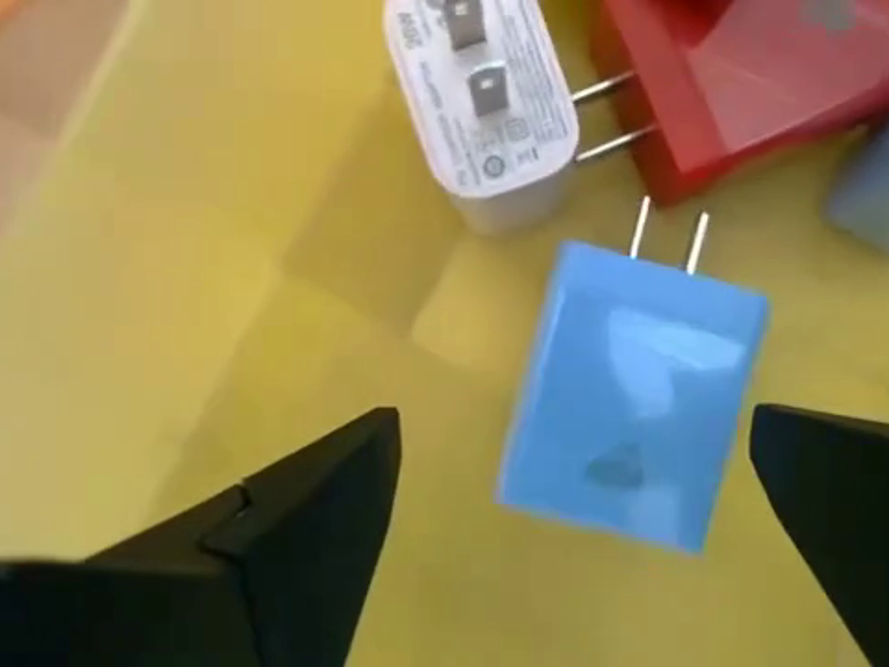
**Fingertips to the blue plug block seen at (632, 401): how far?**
1.5 cm

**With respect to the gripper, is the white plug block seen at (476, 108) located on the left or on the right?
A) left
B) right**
A

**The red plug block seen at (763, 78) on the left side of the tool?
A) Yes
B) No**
B

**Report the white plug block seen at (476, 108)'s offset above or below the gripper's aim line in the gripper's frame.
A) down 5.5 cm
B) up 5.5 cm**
B

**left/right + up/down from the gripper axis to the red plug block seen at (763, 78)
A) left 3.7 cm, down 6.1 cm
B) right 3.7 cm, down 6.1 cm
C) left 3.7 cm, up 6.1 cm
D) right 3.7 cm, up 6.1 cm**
D

